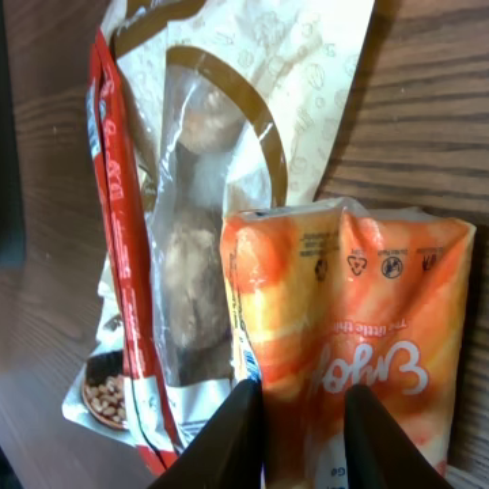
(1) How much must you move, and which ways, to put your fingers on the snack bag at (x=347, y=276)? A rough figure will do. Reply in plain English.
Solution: I'd say 1 cm right, 3 cm up and 1 cm forward.
